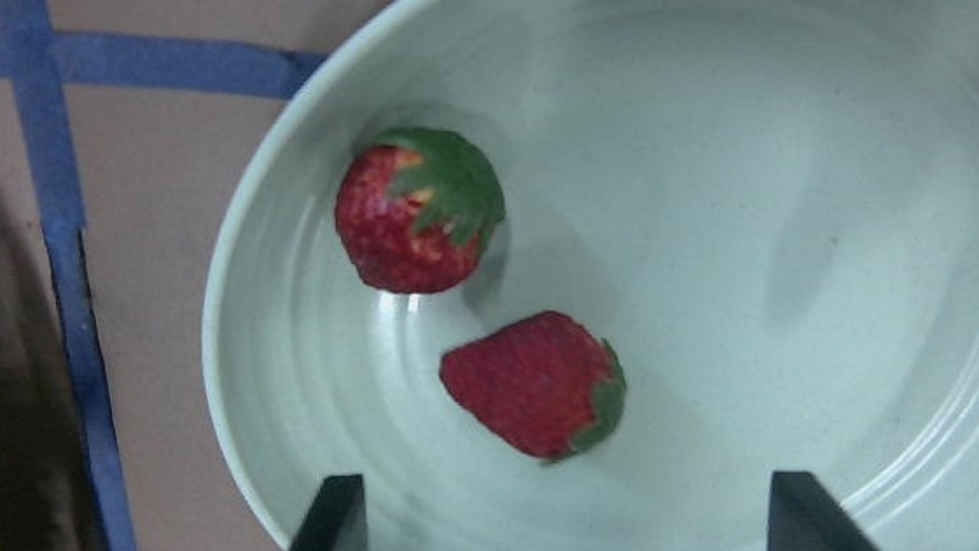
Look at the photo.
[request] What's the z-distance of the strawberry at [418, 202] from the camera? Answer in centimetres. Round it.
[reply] 14 centimetres
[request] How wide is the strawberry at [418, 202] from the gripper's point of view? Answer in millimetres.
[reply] 29 millimetres
